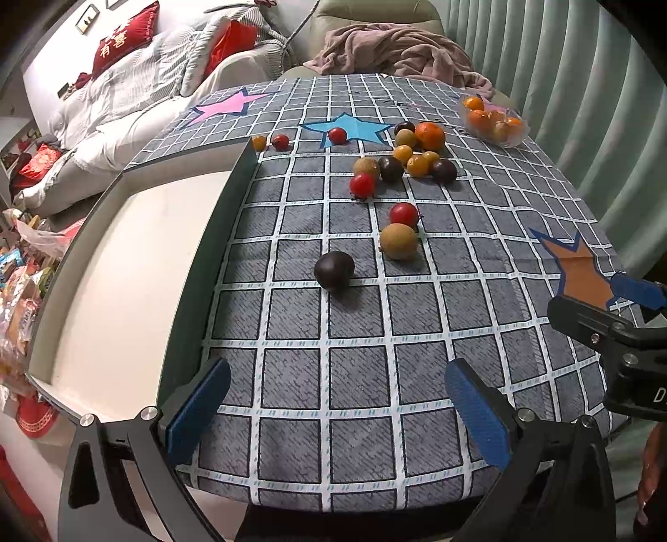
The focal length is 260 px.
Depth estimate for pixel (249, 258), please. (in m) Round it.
0.19 m.
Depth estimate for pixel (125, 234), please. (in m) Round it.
0.21 m.
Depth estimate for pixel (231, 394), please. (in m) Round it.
0.13 m.
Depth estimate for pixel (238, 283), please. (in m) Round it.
0.17 m.
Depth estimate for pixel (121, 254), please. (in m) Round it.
0.19 m.
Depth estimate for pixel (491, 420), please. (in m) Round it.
0.06 m.
